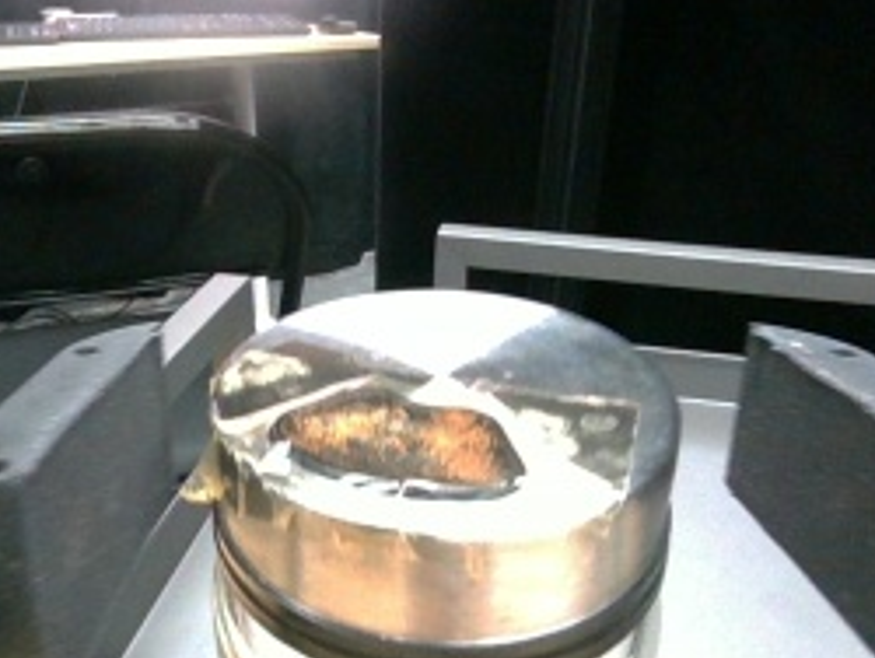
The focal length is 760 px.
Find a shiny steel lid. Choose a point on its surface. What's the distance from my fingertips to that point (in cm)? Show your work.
Where the fingertips would meet: at (438, 377), depth ≈ 11.4 cm
Shiny steel lid: at (432, 477), depth ≈ 6.5 cm
Ahead = object depth − fingertip depth = 6.5 − 11.4 = -4.9 cm
Right of the fingertips ≈ -0.5 cm
Down from the fingertips ≈ 0.5 cm
Total distance = √(ahead² + right² + down²) = √((-4.9)² + (-0.5)² + 0.5²) = 5.0 cm
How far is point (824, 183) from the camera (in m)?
0.947
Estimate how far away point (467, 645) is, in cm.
6.4
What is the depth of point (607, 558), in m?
0.064
